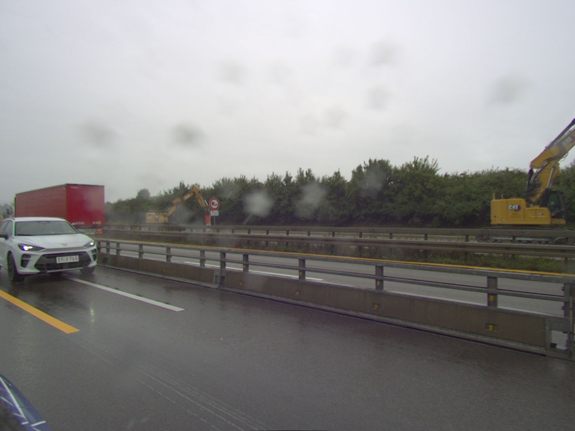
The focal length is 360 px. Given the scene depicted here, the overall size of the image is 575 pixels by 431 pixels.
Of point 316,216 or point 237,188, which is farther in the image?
point 237,188

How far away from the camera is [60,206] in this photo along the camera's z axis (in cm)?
2651

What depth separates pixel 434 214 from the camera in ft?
116

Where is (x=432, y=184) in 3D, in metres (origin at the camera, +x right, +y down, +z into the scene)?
(14.88, -3.11, 36.55)

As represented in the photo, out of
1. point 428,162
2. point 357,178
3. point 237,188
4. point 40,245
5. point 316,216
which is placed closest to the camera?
point 40,245

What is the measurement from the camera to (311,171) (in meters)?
50.7

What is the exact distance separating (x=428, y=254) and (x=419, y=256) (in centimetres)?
33

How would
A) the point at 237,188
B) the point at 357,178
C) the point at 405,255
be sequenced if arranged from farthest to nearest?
1. the point at 237,188
2. the point at 357,178
3. the point at 405,255

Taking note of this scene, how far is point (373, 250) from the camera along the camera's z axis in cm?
1424

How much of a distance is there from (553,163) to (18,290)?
2542cm

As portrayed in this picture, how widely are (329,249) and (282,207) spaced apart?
108 feet

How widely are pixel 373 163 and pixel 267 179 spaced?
1701cm

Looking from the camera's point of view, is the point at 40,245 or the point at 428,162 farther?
the point at 428,162

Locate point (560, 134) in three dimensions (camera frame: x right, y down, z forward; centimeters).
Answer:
(1585, -455, 2051)

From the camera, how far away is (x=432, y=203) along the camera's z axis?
3608 cm

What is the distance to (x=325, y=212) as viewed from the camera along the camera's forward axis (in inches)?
1742

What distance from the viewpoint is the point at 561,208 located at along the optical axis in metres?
21.0

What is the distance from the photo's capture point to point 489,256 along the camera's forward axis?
39.3 ft

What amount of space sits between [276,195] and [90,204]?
2880cm

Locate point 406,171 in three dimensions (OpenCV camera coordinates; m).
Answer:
(13.47, -4.87, 40.36)

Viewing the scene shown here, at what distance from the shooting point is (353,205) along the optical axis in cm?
4254

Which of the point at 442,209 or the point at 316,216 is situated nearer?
the point at 442,209

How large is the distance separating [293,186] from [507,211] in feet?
102
